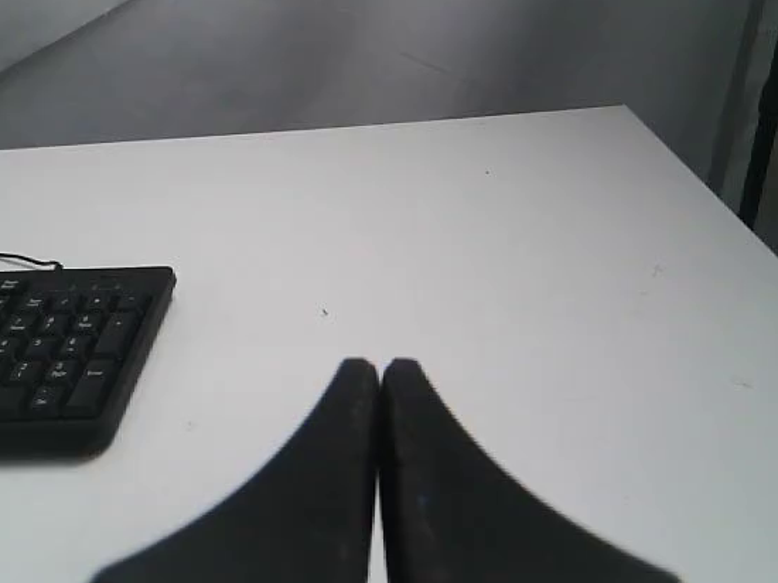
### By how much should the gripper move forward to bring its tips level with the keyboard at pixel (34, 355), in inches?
9.5in forward.

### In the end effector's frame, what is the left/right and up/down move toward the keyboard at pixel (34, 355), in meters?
Shift 0.182m to the left and 0.115m down.

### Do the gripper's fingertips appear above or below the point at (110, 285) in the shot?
In the shot, the gripper's fingertips are below the point at (110, 285).

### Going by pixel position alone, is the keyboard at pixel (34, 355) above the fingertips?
Yes.

